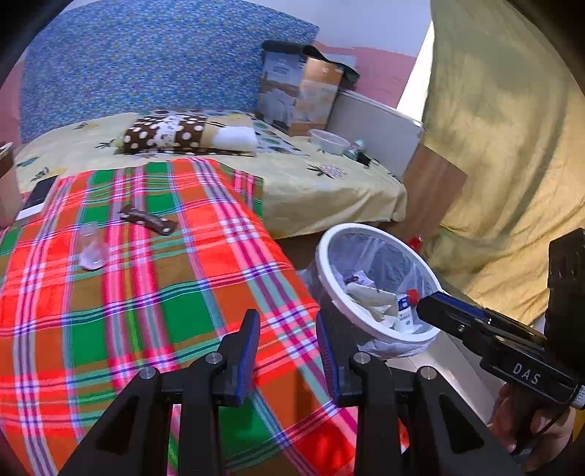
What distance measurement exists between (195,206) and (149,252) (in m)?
0.103

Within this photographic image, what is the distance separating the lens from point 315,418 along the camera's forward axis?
0.500 ft

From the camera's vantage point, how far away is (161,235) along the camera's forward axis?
24.3cm

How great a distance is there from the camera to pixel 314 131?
112.8cm

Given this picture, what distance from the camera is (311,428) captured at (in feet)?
0.476

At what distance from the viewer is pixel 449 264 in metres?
0.933

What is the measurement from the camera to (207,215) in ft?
0.945

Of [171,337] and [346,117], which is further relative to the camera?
[346,117]

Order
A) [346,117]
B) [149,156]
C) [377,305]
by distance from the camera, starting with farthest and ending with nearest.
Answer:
[346,117] → [149,156] → [377,305]

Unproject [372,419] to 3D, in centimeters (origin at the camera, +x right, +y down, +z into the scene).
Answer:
(2.3, 4.5, 4.8)

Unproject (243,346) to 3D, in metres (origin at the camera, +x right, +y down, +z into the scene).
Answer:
(-0.019, 0.037, 0.087)

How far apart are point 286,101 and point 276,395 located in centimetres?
130.7

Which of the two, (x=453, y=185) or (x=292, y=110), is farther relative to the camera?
(x=292, y=110)

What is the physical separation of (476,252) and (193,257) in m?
1.166

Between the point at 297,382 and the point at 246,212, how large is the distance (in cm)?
24.2

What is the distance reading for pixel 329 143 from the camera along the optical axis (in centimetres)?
103.5

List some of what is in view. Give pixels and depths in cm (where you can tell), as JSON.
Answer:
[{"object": "paper bag", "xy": [299, 91], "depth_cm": 94.5}, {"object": "white bin", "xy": [321, 256], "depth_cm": 30.8}, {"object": "yellow curtain", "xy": [505, 128]}, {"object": "brown wrapper", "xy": [148, 219], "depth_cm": 24.7}, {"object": "white bowl", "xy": [329, 141]}, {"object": "phone", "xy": [38, 196]}]

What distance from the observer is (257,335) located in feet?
0.344
